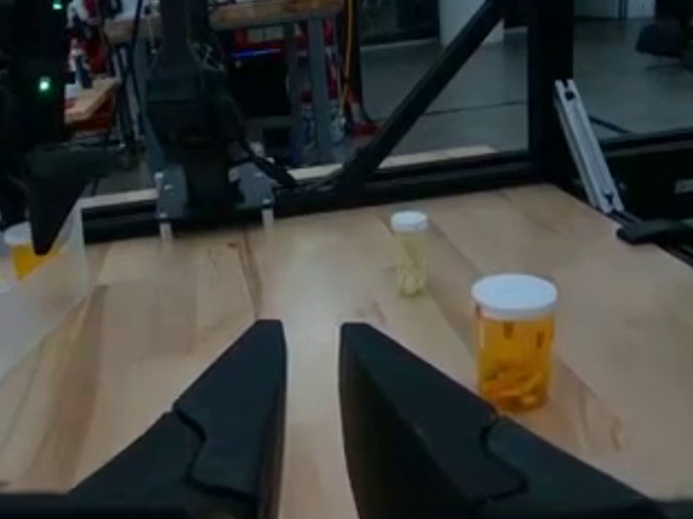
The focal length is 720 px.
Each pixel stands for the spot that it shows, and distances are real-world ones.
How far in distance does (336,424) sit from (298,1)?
214.3 cm

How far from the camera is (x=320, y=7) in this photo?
235.8 centimetres

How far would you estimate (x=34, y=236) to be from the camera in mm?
521

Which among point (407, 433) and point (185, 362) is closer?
point (407, 433)

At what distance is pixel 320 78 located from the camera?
266.1 centimetres

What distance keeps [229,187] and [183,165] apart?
0.177 ft

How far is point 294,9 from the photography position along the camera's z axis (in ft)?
7.657

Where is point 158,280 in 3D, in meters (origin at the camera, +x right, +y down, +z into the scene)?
(-0.169, 0.019, 0.632)

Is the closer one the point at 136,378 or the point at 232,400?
the point at 232,400

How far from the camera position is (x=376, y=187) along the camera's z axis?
780mm

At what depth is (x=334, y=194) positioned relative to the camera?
2.528 ft

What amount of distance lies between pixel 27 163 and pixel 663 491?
0.431 metres

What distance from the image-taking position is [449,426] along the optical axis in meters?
0.074

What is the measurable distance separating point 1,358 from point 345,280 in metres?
0.276

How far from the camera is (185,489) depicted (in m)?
0.059

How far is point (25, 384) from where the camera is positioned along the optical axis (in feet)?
1.563

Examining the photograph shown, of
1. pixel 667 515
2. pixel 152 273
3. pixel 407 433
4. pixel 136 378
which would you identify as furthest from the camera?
pixel 152 273

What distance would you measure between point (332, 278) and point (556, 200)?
0.886ft

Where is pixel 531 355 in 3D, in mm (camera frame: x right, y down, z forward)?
(100, 53, 412)

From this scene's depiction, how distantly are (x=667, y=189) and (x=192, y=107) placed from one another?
1.691 ft

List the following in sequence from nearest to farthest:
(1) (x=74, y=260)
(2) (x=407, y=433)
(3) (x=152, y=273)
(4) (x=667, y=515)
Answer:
1. (4) (x=667, y=515)
2. (2) (x=407, y=433)
3. (1) (x=74, y=260)
4. (3) (x=152, y=273)

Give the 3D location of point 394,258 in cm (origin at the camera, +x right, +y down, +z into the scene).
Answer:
(4.0, -0.1, 63.9)

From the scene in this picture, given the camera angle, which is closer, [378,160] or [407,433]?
[407,433]
